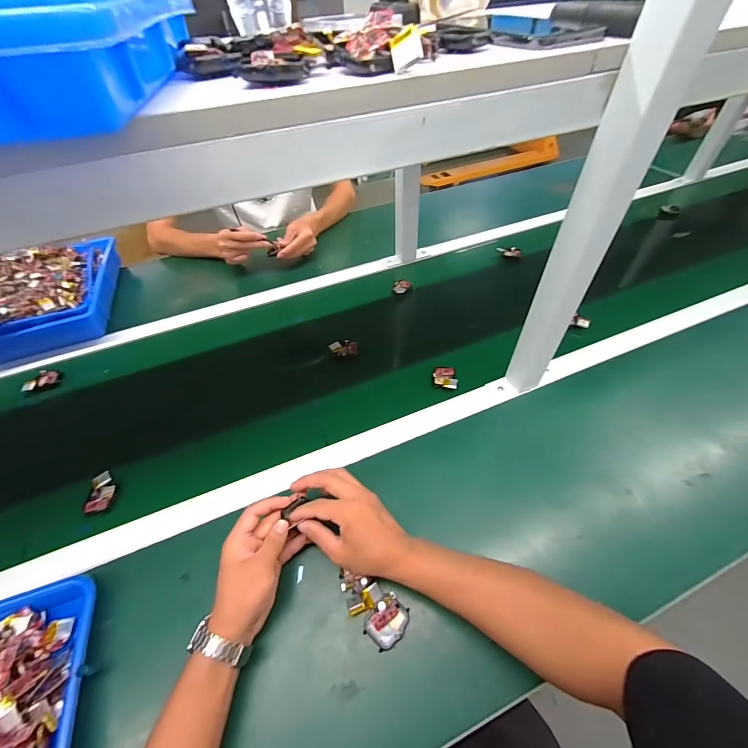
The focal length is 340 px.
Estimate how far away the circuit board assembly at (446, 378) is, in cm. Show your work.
Endpoints: (432, 380), (458, 380)
Physical span ≈ 4.4 cm
Apparent span = 458 - 432 = 26 px
Depth = focal length * physical span / apparent span = 340 * 4.4 / 26 = 57.5 cm
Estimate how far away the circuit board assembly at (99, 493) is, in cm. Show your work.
Endpoints: (108, 470), (93, 515)
Physical span ≈ 6.7 cm
Apparent span = sqrt((108 - 93)^2 + (515 - 470)^2) = 47 px
Depth = focal length * physical span / apparent span = 340 * 6.7 / 47 = 48.5 cm
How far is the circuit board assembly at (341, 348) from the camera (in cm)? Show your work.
Endpoints: (329, 350), (357, 346)
Physical span ≈ 5.3 cm
Apparent span = sqrt((357 - 329)^2 + (350 - 346)^2) = 28 px
Depth = focal length * physical span / apparent span = 340 * 5.3 / 28 = 64.4 cm
